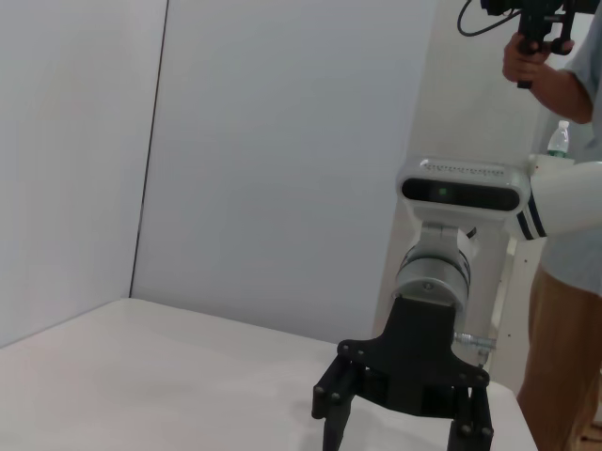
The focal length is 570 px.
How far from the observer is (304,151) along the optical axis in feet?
2.794

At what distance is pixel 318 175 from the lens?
856 millimetres

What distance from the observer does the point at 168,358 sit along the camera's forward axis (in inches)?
27.71

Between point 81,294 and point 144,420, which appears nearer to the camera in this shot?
point 144,420

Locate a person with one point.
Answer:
(564, 236)

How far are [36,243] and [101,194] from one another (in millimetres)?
132

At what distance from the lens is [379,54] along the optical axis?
0.816 meters

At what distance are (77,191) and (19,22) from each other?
0.730 feet

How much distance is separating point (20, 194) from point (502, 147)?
4.442 feet

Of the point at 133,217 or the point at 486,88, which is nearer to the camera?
the point at 133,217

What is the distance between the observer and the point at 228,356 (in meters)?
0.744

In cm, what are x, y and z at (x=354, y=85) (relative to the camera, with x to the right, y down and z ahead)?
(8.6, -20.5, 82.7)

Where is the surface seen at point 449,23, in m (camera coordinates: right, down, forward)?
(0.421, -0.561, 1.578)

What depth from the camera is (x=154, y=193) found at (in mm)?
888

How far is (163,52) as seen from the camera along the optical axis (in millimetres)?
845

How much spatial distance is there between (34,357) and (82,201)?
0.201 metres

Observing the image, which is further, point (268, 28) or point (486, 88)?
point (486, 88)

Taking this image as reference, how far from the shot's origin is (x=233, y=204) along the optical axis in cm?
87.7
